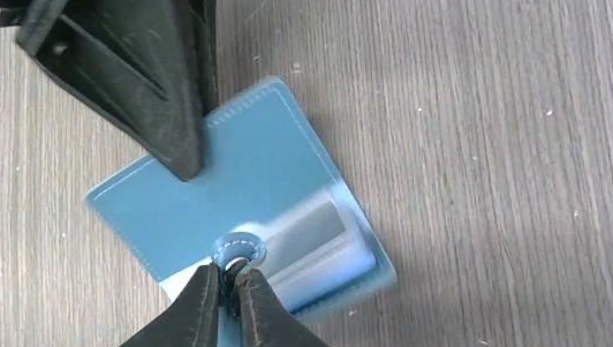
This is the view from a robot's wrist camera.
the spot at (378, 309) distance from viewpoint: 23 cm
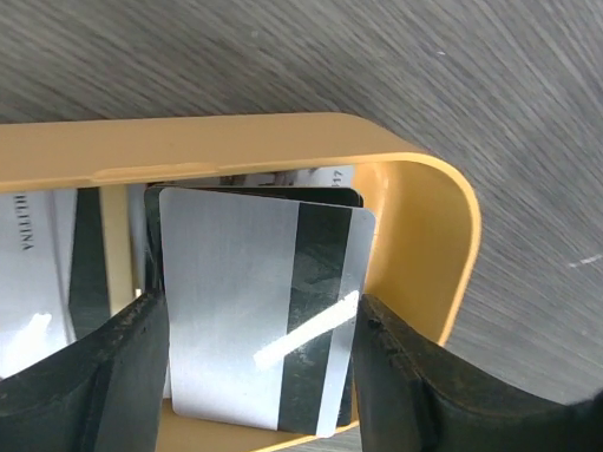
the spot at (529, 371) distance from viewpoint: 30 cm
